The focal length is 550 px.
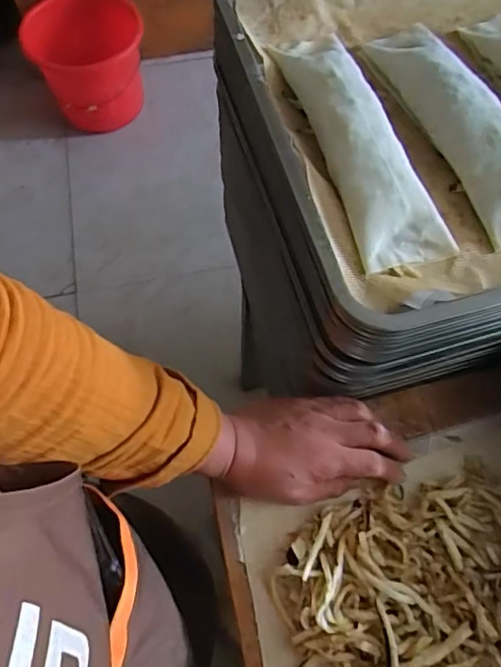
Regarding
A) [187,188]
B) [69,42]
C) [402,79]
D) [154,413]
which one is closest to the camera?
[154,413]

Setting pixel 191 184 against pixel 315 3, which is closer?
pixel 315 3

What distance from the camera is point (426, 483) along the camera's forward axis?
1.581 feet

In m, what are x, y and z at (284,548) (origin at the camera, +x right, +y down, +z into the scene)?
(0.028, 0.174, 0.469)

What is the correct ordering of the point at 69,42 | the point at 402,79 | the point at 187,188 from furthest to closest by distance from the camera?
the point at 187,188, the point at 69,42, the point at 402,79

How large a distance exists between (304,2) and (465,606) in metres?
0.557

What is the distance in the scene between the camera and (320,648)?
0.430m

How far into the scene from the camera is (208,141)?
1.650 m

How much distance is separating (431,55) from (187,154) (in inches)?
48.95

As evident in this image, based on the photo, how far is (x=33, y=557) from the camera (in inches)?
7.91

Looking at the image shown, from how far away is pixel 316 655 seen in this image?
0.438m

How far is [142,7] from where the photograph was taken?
1506 mm

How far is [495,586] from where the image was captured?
450 millimetres

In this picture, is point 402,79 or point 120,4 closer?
point 402,79

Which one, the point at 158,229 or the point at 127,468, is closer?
the point at 127,468

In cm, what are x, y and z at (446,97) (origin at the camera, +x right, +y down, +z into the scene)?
(17.2, -20.8, 46.4)

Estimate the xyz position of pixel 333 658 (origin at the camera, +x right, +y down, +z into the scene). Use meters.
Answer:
(0.061, 0.236, 0.428)

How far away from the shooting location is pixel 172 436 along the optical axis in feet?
1.321

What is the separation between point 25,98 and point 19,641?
190.7 cm

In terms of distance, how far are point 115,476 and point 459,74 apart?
443mm

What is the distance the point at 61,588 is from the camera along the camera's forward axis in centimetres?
21.3

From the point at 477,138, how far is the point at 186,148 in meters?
1.330

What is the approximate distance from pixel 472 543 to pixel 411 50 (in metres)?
0.440
